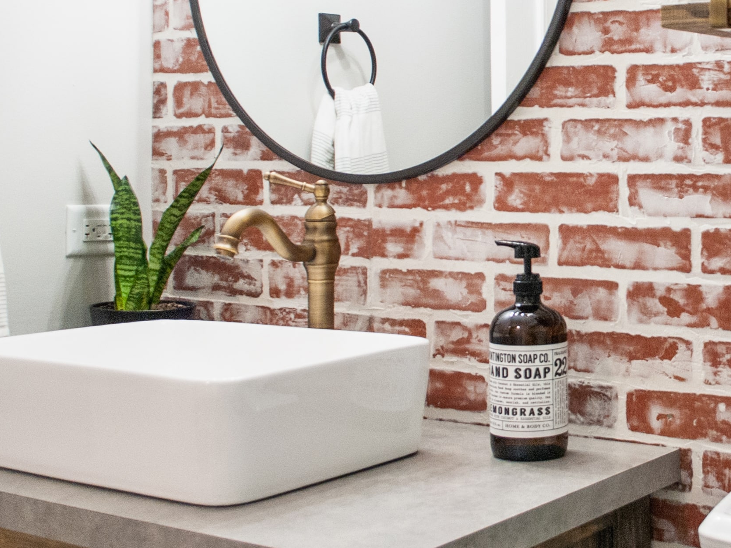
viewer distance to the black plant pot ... 2.0 m
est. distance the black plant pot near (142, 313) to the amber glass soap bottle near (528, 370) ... 0.6 m
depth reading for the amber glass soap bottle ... 1.7 m
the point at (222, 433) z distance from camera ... 1.5 m
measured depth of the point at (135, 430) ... 1.6 m
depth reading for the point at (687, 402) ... 1.8 m
